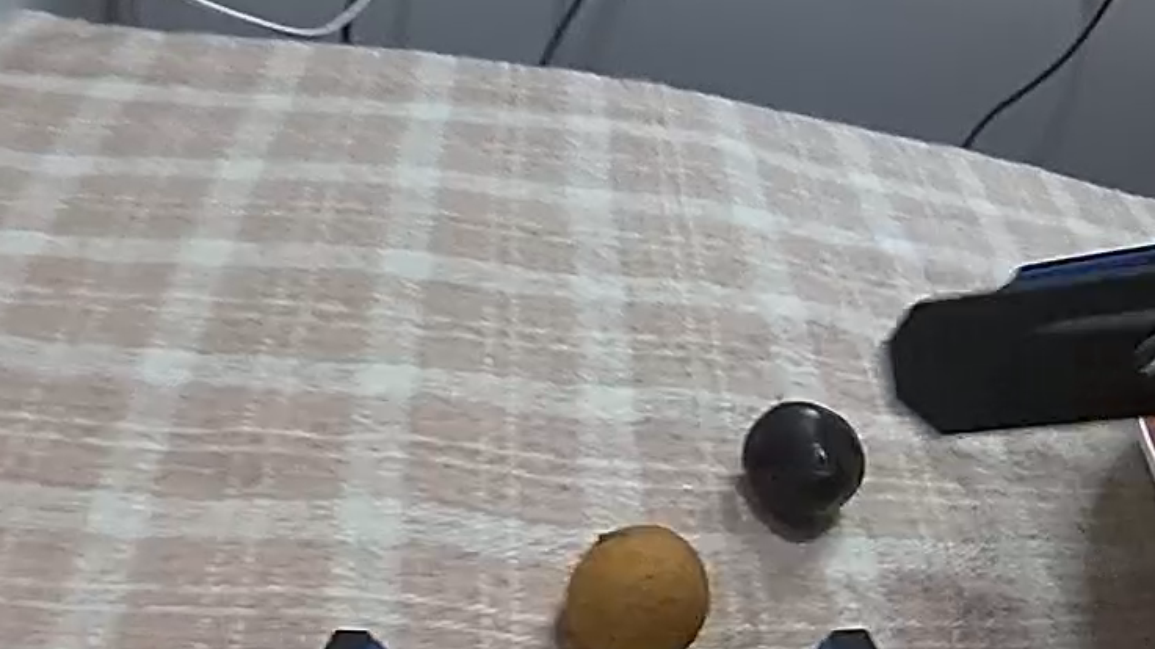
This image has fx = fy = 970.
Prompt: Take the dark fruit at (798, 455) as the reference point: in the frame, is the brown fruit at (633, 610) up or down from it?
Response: down

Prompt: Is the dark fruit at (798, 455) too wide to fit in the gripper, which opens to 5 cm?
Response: no

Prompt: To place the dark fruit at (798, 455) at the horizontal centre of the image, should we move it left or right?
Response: left

